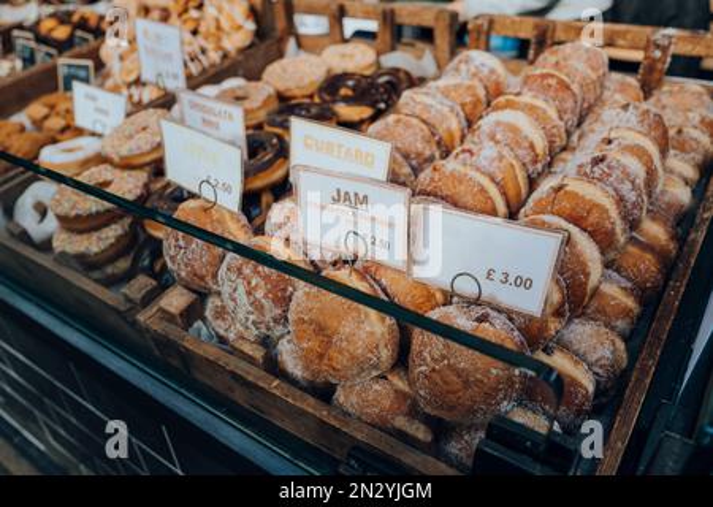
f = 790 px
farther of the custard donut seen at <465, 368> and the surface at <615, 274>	surface at <615, 274>
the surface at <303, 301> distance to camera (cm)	62
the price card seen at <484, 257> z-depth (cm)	55
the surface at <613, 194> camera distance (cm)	68
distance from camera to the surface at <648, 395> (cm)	60
